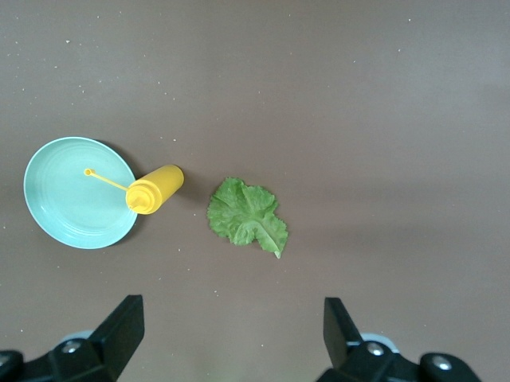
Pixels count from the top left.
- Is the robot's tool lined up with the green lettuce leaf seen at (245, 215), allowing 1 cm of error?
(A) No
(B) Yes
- (A)
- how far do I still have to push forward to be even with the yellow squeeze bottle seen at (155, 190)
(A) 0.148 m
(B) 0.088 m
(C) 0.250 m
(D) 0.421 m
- (C)
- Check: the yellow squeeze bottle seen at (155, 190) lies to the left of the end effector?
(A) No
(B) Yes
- (B)
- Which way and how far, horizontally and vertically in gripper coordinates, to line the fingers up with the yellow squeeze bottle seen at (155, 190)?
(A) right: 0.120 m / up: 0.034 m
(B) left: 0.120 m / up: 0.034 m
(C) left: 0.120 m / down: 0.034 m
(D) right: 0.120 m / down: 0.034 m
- (B)
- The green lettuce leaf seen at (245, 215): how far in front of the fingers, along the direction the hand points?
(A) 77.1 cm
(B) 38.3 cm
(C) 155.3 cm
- (B)
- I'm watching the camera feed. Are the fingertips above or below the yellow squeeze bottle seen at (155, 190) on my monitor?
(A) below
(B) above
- (A)
